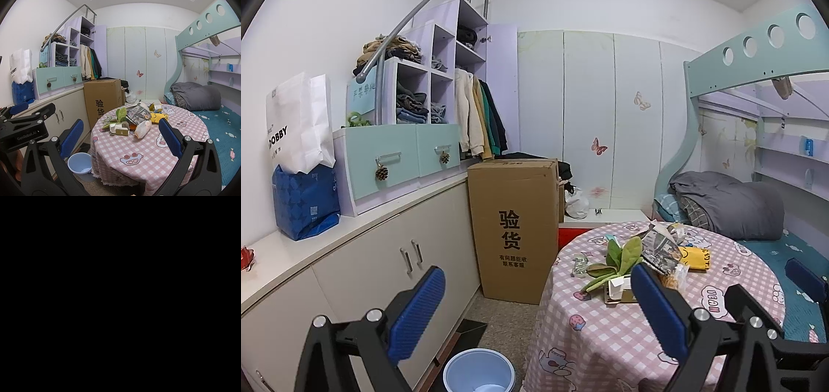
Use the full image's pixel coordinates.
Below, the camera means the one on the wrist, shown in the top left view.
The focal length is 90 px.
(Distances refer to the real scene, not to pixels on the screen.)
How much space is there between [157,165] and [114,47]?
1823mm

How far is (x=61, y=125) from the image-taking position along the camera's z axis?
76.3 centimetres

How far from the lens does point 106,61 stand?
1.679 metres

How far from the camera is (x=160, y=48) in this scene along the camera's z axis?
1.492 metres

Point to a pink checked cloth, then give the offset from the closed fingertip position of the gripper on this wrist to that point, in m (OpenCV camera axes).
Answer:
(135,150), offset (0.046, 0.150, 0.124)

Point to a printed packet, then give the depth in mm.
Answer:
(138, 114), 385 mm

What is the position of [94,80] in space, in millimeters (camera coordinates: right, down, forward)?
(-424, -193, 1416)

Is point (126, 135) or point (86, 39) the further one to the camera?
point (86, 39)

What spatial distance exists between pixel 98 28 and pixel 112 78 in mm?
1111

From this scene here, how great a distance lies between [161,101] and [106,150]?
1684mm

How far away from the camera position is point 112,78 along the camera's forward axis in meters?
1.704

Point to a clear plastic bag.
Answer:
(142,128)

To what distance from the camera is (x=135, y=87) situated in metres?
1.755

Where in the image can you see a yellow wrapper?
(158, 117)

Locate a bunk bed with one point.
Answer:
(211, 114)

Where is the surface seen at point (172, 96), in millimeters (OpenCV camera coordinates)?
(883, 60, 1408)

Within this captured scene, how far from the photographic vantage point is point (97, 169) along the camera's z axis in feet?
1.166

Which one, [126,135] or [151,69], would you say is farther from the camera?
[151,69]

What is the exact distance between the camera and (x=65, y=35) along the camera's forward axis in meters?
0.911

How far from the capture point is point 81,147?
1.025 meters

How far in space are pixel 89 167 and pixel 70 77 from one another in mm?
1072

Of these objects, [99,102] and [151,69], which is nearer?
[99,102]
